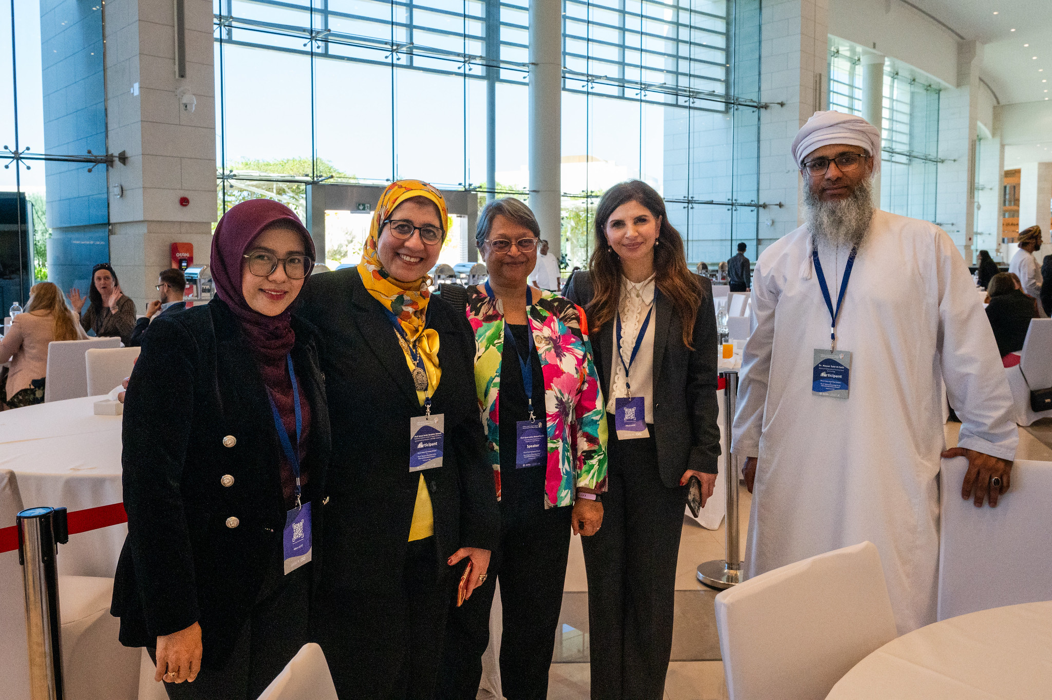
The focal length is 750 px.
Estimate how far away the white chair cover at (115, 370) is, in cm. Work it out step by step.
Opposite edges: (85, 354), (139, 354)
Physical size ≈ 29.8 cm
Size in pixels = 139 − 85 = 54 px
Depth = focal length × physical size ÷ size in pixels = 750 × 29.8 ÷ 54 = 413.9 cm
